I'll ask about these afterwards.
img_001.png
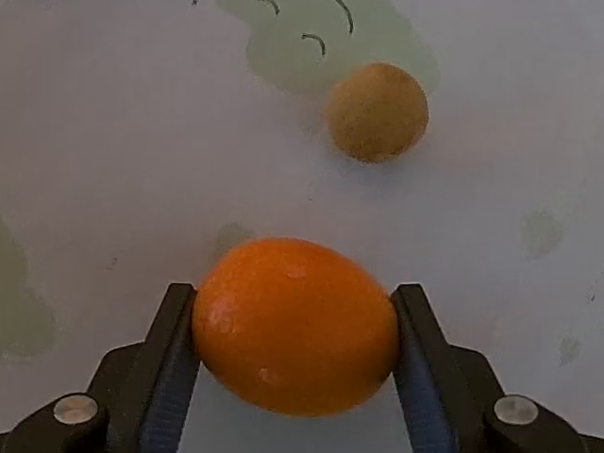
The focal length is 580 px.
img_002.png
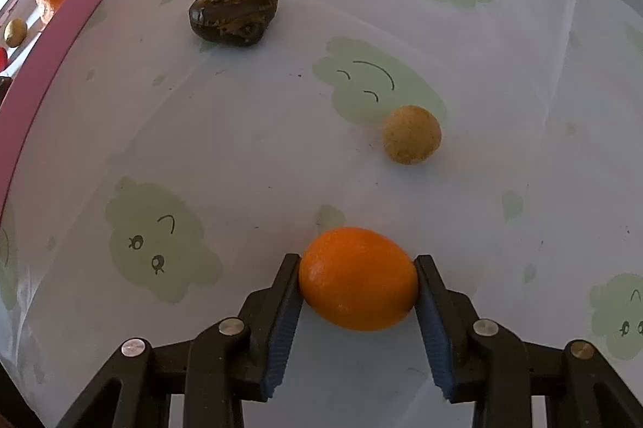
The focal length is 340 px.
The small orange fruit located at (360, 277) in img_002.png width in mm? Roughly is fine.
40
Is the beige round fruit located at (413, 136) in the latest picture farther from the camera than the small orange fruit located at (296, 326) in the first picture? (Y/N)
Y
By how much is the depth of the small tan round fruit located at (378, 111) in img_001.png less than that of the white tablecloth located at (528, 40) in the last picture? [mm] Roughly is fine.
39
